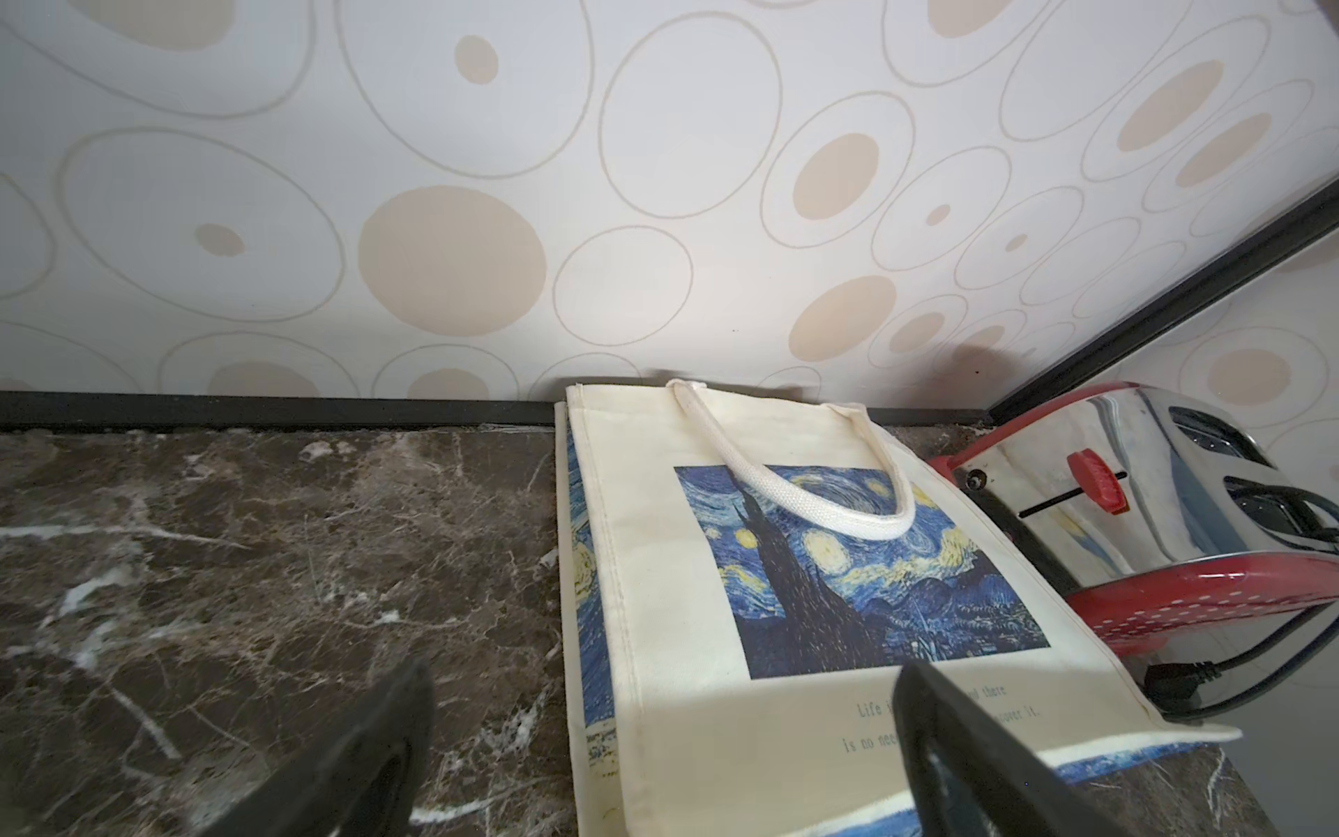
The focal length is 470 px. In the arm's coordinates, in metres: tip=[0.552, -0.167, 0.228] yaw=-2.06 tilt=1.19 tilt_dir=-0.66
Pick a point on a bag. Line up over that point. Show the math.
Bag: at (760, 617)
Spot straight below the gripper: (509, 772)
Error right in the picture: about 0.099 m
Error up in the picture: about 0.056 m
Picture right, in the arm's axes = (cos(yaw), sin(yaw)) = (cos(-2.06), sin(-2.06)) = (-0.470, -0.883)
Picture up, in the arm's axes = (-sin(yaw), cos(yaw)) = (0.883, -0.470)
Move = error right * picture right + error up * picture up = 0.099 * (-0.470, -0.883) + 0.056 * (0.883, -0.470) = (0.003, -0.114) m
New position = tip + move = (0.552, -0.167) + (0.003, -0.114) = (0.555, -0.281) m
Distance to move = sqrt(0.003^2 + (-0.114)^2) = 0.114 m
Lined up before moving (within 0.02 m)? 0.114 >= 0.02, so no
